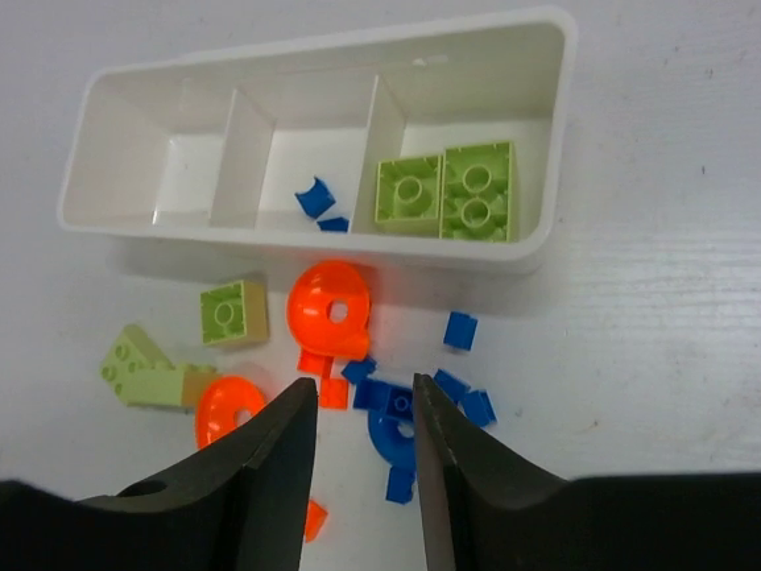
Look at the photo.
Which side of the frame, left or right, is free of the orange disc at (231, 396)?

Right.

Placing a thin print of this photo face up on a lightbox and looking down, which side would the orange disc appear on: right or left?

Left.

